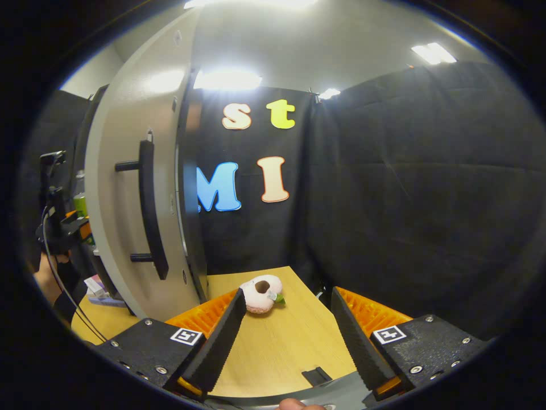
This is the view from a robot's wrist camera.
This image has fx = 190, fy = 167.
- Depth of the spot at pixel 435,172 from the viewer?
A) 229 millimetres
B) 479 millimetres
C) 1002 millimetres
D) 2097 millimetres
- B
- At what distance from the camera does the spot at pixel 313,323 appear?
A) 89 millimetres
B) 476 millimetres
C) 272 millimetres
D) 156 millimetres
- B
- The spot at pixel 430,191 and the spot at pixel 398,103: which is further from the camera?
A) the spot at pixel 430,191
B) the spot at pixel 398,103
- B
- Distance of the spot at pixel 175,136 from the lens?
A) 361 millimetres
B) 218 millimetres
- A
